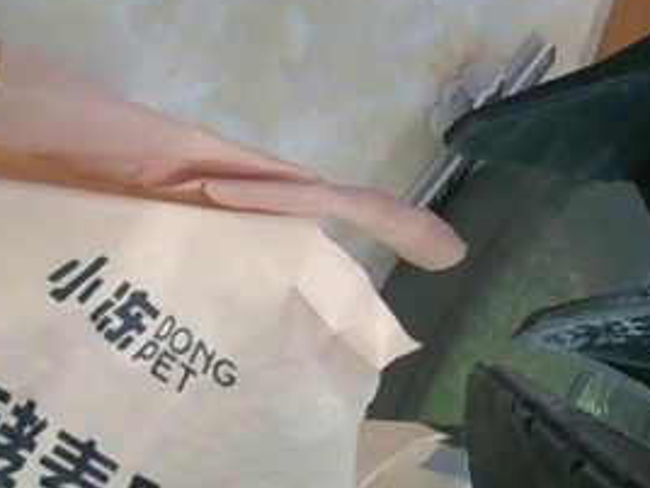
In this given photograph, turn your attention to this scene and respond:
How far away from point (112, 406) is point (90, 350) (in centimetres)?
1.6

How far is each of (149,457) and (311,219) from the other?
70 mm

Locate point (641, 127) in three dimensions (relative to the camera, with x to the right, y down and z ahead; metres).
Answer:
(0.087, -0.033, 0.312)

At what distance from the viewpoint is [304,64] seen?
48.7cm

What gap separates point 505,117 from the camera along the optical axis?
0.29 meters

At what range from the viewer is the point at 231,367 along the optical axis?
0.840 ft

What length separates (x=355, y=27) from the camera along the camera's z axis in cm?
50.5

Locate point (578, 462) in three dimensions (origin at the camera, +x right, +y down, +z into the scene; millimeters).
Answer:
(26, 23, 115)

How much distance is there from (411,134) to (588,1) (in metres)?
0.16

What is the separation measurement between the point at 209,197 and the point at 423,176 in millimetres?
338

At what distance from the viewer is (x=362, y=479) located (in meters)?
0.31

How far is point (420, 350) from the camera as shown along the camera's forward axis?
1.702ft

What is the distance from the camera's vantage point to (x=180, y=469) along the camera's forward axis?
0.801 ft

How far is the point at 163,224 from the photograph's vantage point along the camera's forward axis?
8.66 inches

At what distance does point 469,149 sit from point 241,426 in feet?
0.34

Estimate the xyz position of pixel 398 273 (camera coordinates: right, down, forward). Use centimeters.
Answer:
(3.5, 1.5, 54.9)

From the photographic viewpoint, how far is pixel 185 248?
229 millimetres

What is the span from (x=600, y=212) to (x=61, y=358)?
36.1cm
